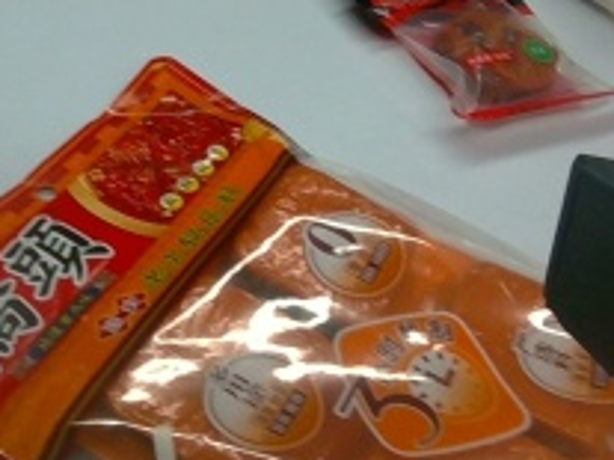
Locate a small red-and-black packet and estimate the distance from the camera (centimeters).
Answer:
[467, 28], 34.8 centimeters

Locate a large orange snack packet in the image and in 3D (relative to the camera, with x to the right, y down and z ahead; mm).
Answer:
(292, 348), at (-5, 38, 207)

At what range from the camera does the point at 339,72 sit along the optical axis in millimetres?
336

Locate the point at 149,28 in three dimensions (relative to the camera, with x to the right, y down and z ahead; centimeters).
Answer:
(-8.3, -10.6, 32.7)

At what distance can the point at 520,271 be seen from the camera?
0.271 metres

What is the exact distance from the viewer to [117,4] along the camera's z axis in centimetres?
33.5

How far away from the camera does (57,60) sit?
29.7cm

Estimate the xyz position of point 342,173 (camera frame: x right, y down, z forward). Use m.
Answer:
(0.014, -0.025, 0.285)

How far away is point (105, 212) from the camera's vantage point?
0.788 ft

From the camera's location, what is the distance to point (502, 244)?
0.912 feet

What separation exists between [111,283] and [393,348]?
9.7cm

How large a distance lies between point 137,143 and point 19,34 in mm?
102

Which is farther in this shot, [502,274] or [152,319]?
[502,274]

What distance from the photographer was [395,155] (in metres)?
0.305

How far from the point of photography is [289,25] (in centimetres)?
35.4

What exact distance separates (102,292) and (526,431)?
0.460 ft

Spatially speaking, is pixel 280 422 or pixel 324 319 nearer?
pixel 280 422

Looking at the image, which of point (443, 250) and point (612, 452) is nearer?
point (612, 452)

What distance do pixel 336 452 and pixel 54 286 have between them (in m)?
0.108
